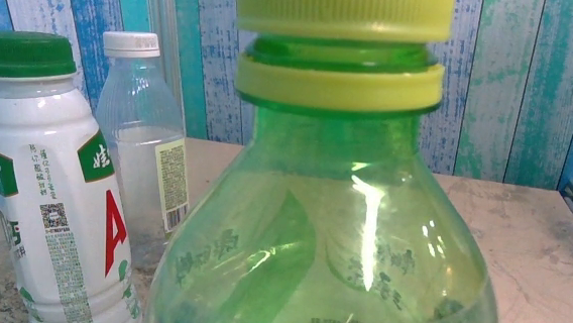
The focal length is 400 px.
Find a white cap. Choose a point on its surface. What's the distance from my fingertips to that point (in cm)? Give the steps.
Where the fingertips would meet: at (315, 320), depth ~ 9.5 cm
White cap: at (121, 44), depth ~ 29.2 cm
Forward = object depth - fingertip depth = 29.2 - 9.5 = 19.7 cm
Right of the fingertips ~ -14.3 cm
Down from the fingertips ~ -13.7 cm
Total distance = sqrt(forward**2 + right**2 + down**2) = sqrt(19.7**2 + (-14.3)**2 + (-13.7)**2) = 27.9 cm
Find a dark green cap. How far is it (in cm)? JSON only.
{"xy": [18, 55], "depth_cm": 18.7}
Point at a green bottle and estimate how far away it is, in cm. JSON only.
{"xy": [323, 295], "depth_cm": 5.1}
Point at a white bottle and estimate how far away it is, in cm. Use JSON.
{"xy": [49, 163], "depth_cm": 20.1}
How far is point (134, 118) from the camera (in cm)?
30.7
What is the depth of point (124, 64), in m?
0.299
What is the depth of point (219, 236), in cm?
6.1
